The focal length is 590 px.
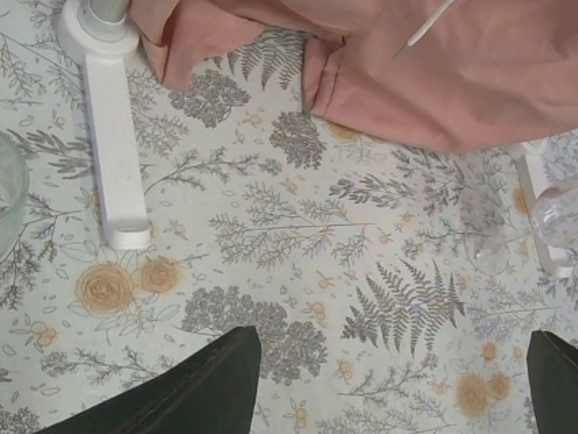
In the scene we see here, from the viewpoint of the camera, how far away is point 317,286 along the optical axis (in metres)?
0.548

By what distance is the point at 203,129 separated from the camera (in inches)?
21.76

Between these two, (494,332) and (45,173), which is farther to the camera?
(494,332)

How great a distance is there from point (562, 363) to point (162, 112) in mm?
476

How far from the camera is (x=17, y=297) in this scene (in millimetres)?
448

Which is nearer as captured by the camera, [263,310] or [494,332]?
[263,310]

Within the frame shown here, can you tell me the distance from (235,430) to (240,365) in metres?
0.014

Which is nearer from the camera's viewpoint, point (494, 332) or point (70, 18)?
point (70, 18)

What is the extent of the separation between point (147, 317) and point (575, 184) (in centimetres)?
39.5

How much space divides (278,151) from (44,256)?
0.221m

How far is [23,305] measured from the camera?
0.449m

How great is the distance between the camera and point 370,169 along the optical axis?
24.34 inches

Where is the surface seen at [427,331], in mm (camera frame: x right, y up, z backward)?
(143, -118, -583)

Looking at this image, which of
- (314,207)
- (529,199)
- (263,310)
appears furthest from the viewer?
(529,199)

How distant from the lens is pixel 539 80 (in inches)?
20.54

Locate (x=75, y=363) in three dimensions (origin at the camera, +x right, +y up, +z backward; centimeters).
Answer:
(-15.0, -10.7, -44.8)

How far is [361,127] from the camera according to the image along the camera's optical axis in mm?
616

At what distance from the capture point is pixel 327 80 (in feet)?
2.009

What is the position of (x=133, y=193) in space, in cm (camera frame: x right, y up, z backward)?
(-11.6, 1.6, -48.6)

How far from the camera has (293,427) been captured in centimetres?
49.3

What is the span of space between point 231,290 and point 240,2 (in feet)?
0.836

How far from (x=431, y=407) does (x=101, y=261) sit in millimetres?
329

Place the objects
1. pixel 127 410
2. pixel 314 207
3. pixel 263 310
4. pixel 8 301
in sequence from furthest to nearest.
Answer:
pixel 314 207, pixel 263 310, pixel 8 301, pixel 127 410
